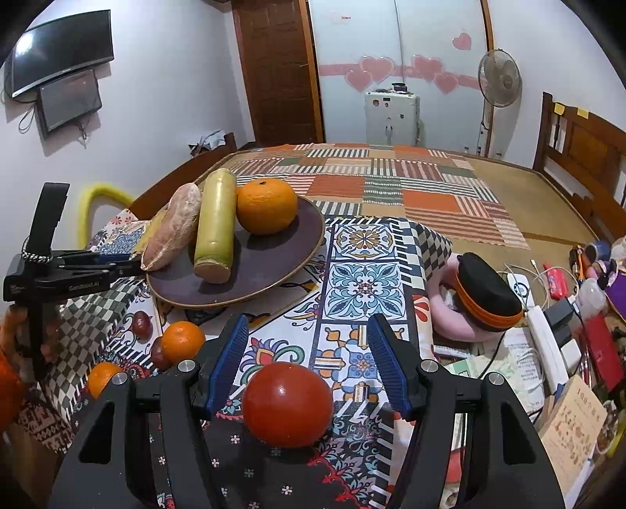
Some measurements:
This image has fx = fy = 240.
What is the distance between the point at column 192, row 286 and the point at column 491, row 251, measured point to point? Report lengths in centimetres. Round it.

62 centimetres

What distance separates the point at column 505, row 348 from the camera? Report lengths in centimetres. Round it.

28 centimetres

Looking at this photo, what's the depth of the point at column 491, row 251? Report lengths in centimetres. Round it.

47 centimetres

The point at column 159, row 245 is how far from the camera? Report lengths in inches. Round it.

8 inches

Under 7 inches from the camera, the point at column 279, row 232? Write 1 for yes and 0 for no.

0

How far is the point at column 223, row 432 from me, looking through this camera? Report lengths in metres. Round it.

0.12 metres

